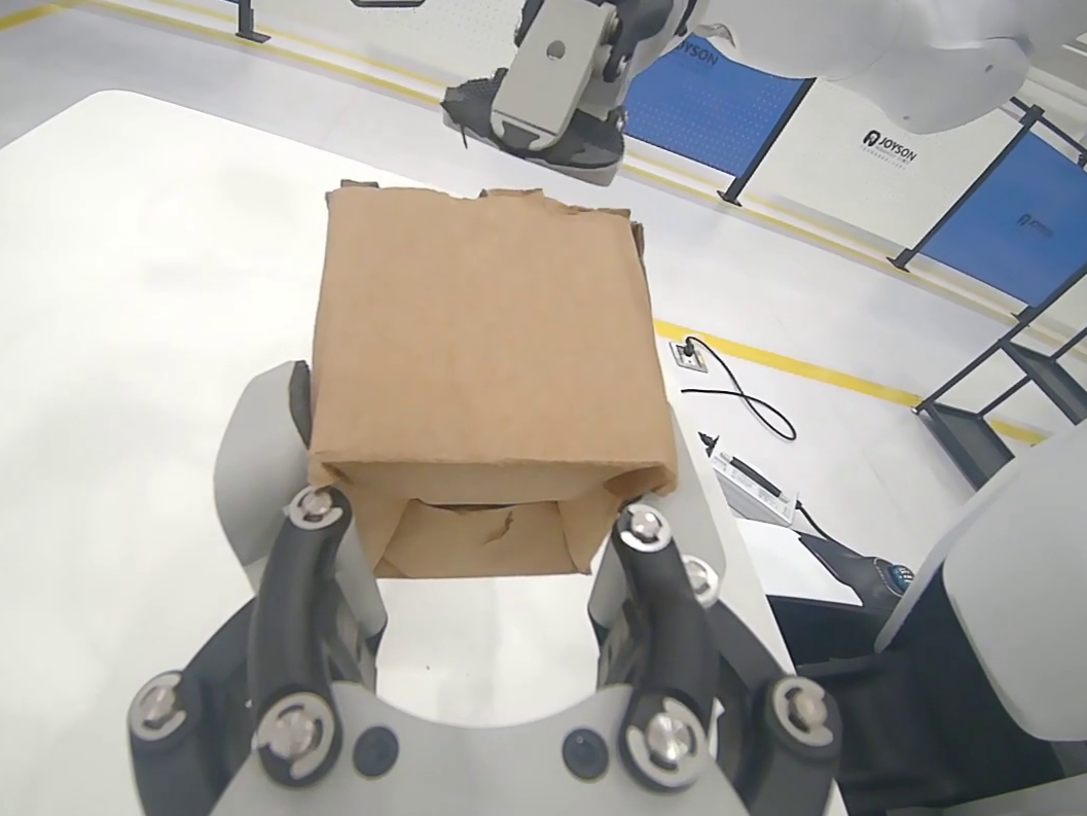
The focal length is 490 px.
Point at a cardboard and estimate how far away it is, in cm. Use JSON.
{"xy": [488, 387], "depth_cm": 9.8}
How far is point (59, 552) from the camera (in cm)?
19.9
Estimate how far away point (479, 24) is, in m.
2.43
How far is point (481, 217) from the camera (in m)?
0.12
